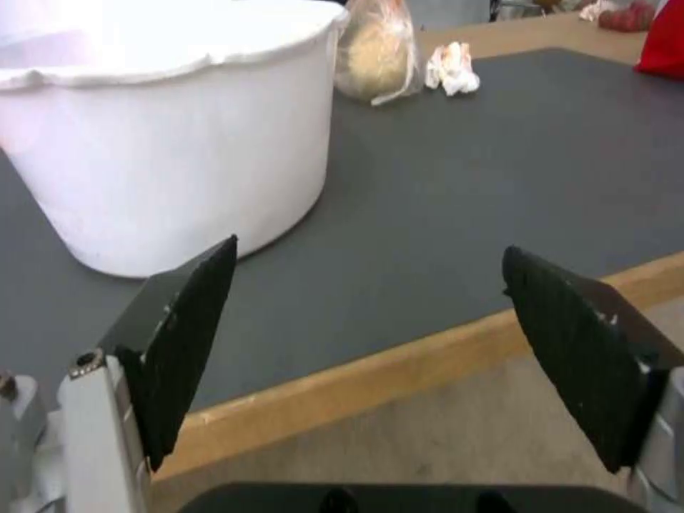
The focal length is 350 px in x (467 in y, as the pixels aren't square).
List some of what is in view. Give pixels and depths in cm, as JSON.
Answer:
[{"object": "bowl", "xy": [163, 135], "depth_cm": 14.9}]

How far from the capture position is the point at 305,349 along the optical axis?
162 mm

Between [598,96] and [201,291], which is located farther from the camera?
[598,96]

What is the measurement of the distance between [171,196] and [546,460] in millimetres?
1042

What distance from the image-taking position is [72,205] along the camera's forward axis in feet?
0.56

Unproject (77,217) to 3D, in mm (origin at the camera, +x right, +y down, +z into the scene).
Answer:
(-137, -15, 177)

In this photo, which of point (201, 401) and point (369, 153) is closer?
point (201, 401)

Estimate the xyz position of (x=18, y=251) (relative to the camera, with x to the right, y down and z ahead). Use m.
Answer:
(-0.208, -0.003, 0.220)

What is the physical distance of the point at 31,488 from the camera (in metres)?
0.07

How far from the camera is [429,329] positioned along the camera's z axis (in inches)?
6.61

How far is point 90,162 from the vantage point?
0.15 metres

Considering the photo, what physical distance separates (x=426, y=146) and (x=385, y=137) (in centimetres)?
3.9

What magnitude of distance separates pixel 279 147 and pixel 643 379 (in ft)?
0.53

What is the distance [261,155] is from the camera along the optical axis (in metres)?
0.18

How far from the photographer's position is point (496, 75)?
0.46 metres

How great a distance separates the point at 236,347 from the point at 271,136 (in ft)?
0.26

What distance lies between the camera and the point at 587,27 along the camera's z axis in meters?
0.70

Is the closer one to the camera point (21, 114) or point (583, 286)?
point (583, 286)
